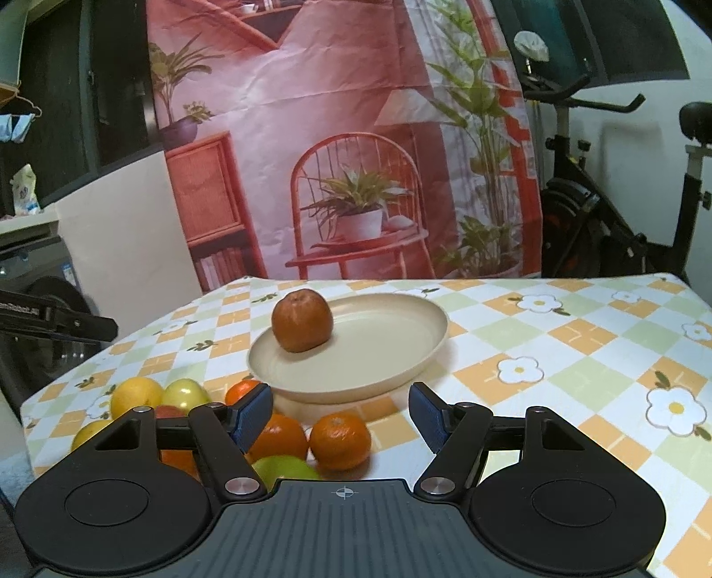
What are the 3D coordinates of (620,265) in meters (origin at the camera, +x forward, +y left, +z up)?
(0.830, -0.961, 0.157)

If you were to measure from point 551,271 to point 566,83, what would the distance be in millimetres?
1009

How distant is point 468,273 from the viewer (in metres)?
1.112

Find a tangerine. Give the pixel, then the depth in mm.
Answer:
(341, 440), 180 mm

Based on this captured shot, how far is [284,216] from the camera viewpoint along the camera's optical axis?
3.076 feet

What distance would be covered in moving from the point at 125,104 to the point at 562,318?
173.1 centimetres

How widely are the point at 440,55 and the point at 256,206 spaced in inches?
31.70

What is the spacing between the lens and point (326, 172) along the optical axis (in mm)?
916

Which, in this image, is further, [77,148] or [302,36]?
[77,148]

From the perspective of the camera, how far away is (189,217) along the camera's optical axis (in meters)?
0.879

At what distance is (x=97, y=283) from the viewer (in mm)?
1138

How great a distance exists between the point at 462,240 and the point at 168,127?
101.6cm

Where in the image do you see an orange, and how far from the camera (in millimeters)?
(278,438), 181 millimeters

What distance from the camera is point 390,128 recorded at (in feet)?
2.958

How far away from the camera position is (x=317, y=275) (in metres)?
1.019

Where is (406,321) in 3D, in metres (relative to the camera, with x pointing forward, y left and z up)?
(0.355, -0.070, -0.012)

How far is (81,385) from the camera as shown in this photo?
14.71 inches

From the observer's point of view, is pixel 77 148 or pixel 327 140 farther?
pixel 77 148

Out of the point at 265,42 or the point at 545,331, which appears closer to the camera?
the point at 545,331
